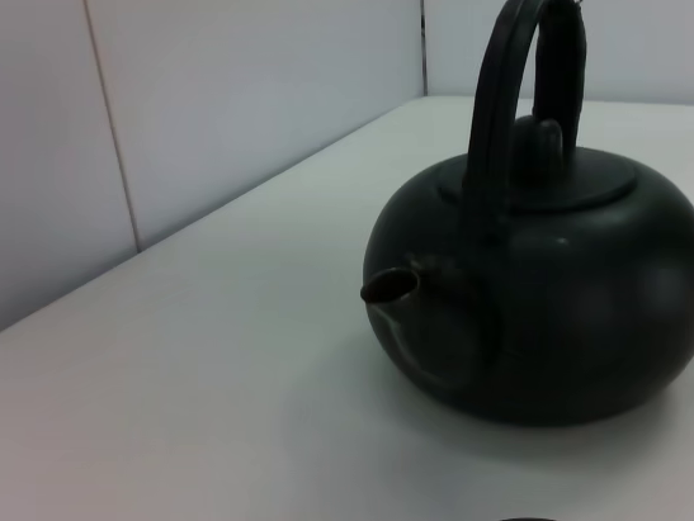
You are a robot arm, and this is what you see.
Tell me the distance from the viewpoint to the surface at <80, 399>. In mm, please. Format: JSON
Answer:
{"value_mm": 344}
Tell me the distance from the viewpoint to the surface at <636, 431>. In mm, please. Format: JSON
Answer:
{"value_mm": 290}
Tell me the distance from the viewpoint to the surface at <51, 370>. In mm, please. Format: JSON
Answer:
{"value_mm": 369}
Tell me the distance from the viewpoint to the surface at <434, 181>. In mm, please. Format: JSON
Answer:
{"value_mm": 306}
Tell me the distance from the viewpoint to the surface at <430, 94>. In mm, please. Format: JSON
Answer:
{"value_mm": 804}
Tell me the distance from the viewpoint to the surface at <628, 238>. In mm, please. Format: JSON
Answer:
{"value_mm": 268}
